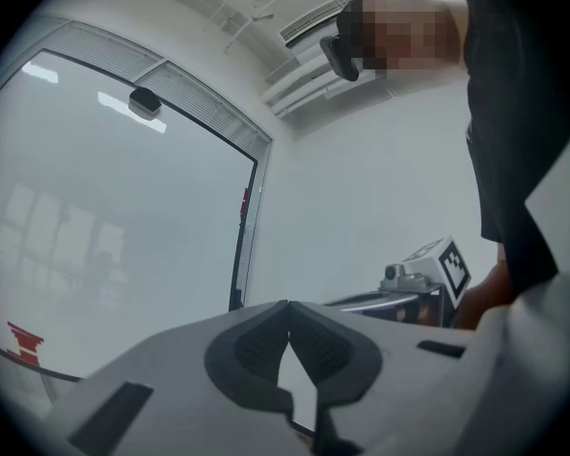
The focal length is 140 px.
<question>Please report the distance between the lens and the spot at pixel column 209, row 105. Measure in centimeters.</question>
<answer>79.4cm</answer>
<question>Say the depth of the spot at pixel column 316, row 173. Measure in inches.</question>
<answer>44.7in</answer>
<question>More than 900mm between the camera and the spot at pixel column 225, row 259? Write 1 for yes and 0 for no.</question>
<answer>0</answer>
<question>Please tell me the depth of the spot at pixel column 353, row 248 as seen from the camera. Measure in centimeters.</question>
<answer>79.3cm</answer>
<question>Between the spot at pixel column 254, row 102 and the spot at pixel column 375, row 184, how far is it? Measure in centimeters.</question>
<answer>125.0cm</answer>
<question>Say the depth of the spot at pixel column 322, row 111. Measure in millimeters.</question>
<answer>1360mm</answer>
